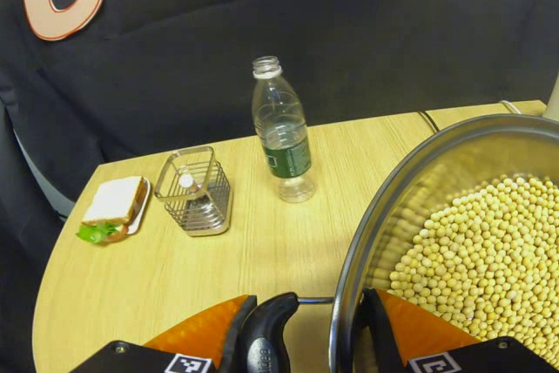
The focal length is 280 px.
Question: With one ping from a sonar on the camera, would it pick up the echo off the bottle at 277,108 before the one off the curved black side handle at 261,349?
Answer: No.

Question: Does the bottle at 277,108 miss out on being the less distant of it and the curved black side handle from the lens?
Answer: Yes.

